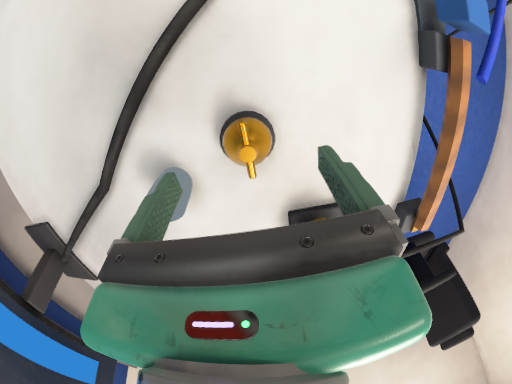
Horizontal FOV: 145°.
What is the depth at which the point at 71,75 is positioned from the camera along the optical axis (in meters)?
0.146

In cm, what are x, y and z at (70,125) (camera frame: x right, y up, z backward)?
(-25.4, 9.1, -18.3)

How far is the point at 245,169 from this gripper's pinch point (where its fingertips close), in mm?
91

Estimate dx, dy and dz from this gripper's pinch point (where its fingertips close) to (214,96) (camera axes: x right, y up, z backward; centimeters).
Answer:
(-3.5, 8.1, -3.8)

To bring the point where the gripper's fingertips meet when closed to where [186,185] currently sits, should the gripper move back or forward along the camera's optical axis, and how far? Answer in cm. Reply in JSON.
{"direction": "forward", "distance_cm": 7.1}

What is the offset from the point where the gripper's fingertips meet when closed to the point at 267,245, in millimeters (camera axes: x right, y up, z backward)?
(11, -34, 90)

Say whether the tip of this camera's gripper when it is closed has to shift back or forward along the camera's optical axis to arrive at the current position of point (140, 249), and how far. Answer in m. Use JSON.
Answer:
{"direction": "back", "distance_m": 0.084}

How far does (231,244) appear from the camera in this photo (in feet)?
0.210

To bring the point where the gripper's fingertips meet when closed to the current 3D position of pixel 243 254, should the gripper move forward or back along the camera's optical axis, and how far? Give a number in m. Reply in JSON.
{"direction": "back", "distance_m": 0.092}

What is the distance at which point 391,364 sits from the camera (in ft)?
4.233

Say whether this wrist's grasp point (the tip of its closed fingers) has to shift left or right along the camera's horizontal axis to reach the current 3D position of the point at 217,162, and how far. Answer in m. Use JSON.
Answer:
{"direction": "left", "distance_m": 0.038}

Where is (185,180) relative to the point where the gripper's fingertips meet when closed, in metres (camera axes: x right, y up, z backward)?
(-0.074, -0.004, -0.074)

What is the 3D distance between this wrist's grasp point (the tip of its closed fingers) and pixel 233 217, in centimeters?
14.7

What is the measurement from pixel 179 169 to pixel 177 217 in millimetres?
61

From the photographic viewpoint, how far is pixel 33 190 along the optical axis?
0.234m

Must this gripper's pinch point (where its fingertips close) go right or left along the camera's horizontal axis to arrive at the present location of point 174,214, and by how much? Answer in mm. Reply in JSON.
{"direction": "left", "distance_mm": 78}

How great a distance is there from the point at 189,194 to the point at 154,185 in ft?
0.142

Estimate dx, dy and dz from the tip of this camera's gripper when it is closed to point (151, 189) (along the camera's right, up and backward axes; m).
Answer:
(-0.103, -0.015, -0.044)

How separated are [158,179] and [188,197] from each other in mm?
41

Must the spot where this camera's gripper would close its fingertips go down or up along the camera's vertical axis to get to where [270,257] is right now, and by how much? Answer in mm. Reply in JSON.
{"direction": "down", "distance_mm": 37}
